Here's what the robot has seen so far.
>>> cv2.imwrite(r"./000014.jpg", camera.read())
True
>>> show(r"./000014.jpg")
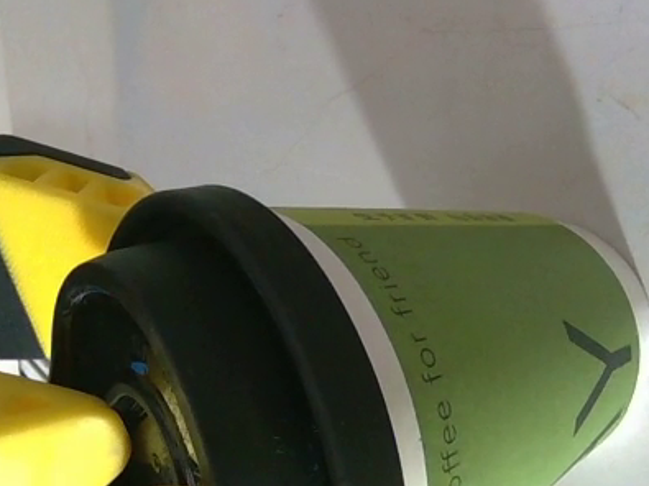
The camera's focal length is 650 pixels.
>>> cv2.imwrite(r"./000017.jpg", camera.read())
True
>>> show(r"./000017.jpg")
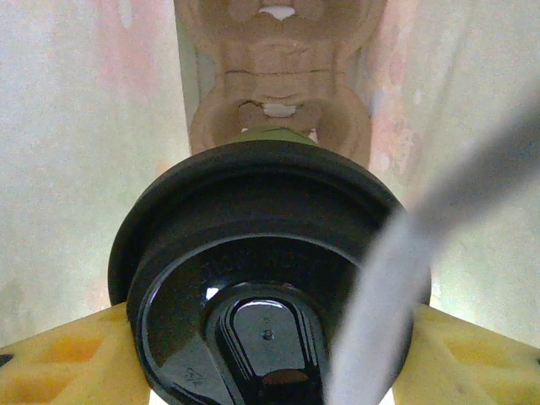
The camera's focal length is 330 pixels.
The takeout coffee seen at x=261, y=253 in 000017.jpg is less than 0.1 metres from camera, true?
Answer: yes
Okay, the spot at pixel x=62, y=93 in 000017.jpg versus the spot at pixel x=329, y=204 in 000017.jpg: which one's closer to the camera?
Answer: the spot at pixel x=329, y=204 in 000017.jpg
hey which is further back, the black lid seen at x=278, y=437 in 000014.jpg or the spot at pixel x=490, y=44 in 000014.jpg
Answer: the spot at pixel x=490, y=44 in 000014.jpg
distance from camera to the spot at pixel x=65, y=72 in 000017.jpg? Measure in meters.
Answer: ~0.217 metres
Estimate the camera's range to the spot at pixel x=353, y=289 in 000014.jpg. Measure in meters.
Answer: ~0.093 metres
